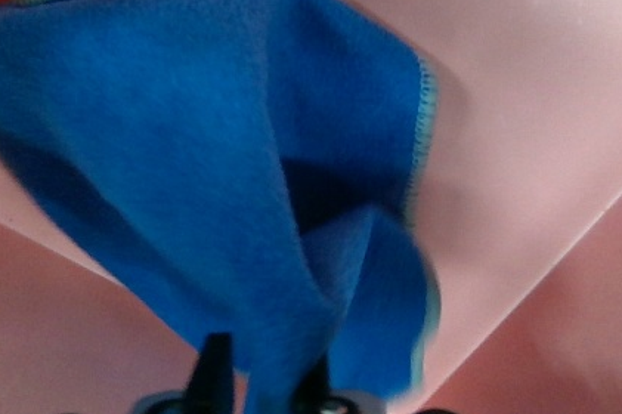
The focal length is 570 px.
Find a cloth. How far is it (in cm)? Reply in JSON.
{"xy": [197, 153], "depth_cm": 14.4}
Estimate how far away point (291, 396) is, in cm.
13.0
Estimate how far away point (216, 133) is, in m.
0.142
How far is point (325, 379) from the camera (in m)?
0.134
